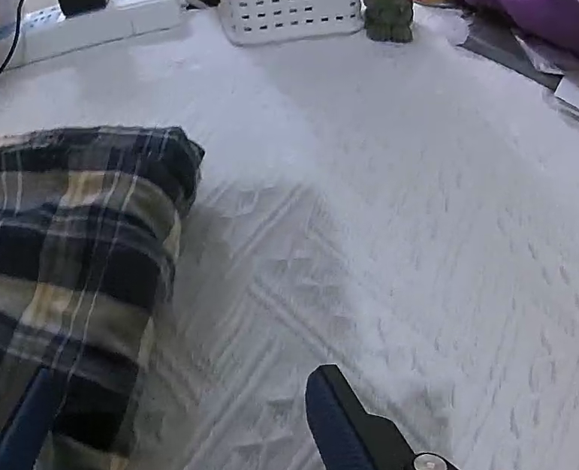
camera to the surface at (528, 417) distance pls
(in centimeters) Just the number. 13.1
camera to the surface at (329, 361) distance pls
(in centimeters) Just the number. 14.8
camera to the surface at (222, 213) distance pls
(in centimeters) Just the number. 19.3
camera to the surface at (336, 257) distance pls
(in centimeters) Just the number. 17.6
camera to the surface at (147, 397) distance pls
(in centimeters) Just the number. 13.9
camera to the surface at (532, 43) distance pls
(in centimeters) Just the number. 27.7
